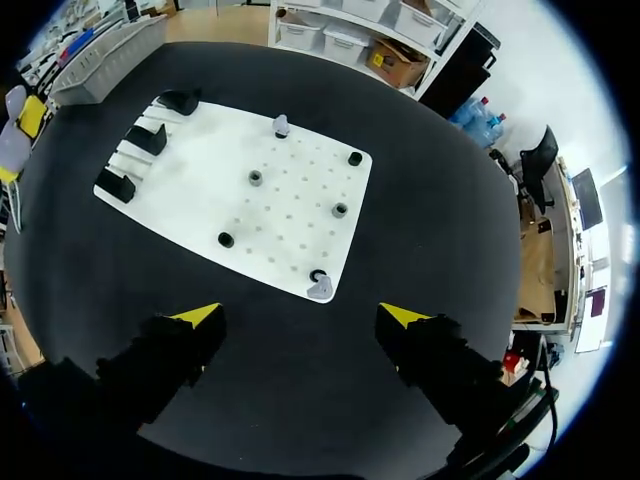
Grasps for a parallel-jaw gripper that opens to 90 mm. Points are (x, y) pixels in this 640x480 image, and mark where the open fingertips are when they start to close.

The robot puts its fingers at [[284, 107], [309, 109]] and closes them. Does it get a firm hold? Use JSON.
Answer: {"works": false, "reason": "misses"}

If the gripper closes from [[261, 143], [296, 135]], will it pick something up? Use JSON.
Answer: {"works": true}

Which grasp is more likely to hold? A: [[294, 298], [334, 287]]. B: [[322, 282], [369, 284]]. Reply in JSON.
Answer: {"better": "A", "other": "finger_hits_object"}

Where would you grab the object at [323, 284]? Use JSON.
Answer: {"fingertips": [[288, 287], [339, 290]]}

